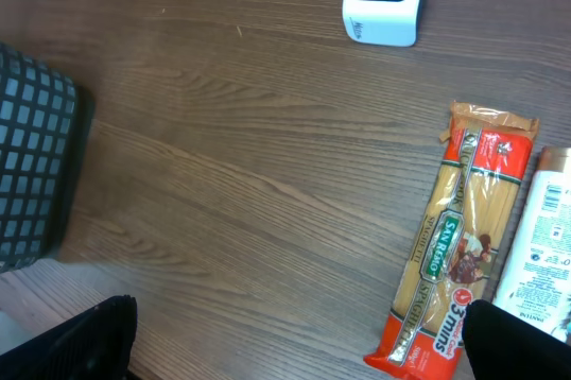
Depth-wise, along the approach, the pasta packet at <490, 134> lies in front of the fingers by 280 mm.
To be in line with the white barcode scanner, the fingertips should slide 91 mm to the right.
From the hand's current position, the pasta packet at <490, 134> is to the right.
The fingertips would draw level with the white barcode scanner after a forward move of 377 mm.
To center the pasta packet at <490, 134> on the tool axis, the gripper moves 197 mm to the right and 25 mm down.
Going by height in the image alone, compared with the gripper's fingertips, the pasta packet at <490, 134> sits higher.
